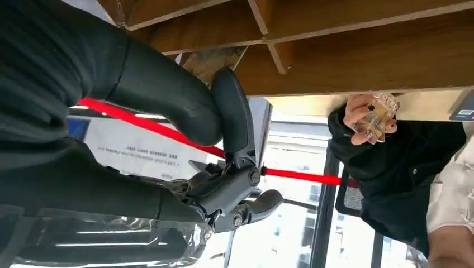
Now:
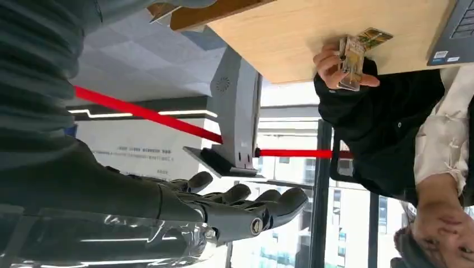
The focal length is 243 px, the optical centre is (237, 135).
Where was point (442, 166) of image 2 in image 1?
[458, 218]
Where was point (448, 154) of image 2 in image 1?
[466, 205]
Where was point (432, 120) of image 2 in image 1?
[450, 167]
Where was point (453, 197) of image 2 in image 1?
[468, 253]
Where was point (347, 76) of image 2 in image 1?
[364, 126]
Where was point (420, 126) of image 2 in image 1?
[436, 173]
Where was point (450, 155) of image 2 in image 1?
[468, 207]
